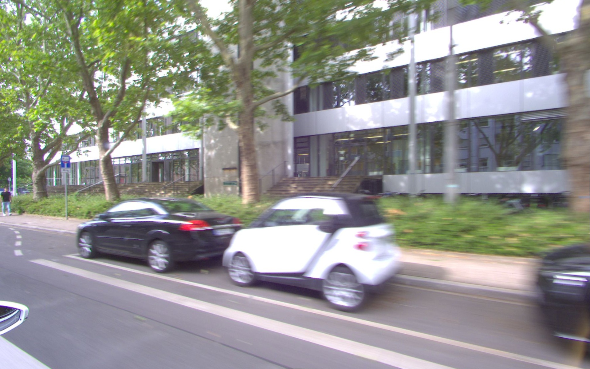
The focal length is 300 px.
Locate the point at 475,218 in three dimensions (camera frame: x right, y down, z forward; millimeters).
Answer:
(4199, 627, 7020)

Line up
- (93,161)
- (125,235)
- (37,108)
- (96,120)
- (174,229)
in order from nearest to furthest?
1. (174,229)
2. (125,235)
3. (37,108)
4. (96,120)
5. (93,161)

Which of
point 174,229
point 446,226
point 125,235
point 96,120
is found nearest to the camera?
point 174,229

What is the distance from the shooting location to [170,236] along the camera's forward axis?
5.80m

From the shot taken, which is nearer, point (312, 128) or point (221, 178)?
point (221, 178)

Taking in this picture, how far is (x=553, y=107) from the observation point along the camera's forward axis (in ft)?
51.5

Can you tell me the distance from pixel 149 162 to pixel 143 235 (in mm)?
30977

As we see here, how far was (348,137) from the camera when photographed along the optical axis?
26846mm

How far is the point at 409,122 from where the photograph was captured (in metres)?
19.4

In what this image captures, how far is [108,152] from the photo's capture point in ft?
48.9

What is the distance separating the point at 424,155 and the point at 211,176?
1452 cm

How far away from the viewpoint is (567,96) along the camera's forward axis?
21.0 feet

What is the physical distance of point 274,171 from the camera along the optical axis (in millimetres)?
19234

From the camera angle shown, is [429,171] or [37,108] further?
[429,171]

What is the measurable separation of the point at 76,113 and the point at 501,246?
21326 millimetres

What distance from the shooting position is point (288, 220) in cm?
510

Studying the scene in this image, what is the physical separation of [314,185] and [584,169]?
39.6 ft

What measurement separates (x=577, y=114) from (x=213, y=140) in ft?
63.8

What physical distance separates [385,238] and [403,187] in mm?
16139

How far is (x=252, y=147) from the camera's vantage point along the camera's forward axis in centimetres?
1026

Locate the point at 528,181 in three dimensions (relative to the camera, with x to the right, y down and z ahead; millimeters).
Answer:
(12546, -426, 16233)

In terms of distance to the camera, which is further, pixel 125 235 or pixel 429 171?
pixel 429 171

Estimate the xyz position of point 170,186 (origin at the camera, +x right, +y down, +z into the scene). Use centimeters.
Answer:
(-985, -24, 2385)
